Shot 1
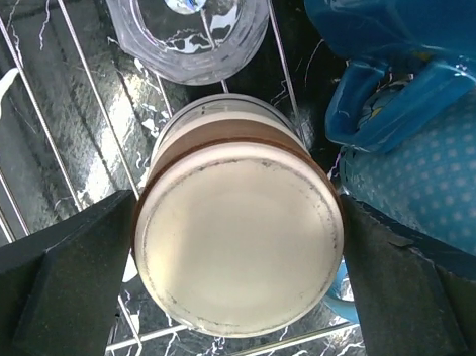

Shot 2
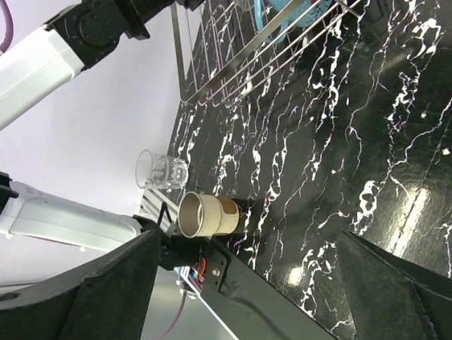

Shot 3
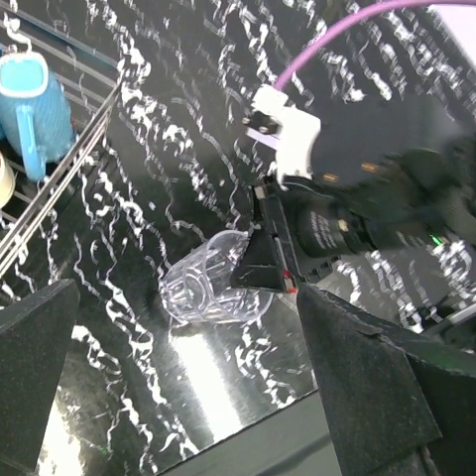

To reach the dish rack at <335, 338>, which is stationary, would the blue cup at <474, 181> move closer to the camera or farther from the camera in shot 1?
farther
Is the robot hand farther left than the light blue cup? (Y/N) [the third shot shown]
N
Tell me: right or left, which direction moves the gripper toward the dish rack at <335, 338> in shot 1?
right
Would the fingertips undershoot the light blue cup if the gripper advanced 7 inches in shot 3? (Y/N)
Y
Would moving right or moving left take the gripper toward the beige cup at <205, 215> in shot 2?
left
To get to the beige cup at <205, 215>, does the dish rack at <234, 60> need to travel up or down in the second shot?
down
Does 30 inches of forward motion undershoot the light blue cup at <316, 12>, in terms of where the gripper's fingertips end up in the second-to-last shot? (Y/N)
N
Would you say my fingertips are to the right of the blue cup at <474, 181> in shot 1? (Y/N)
N
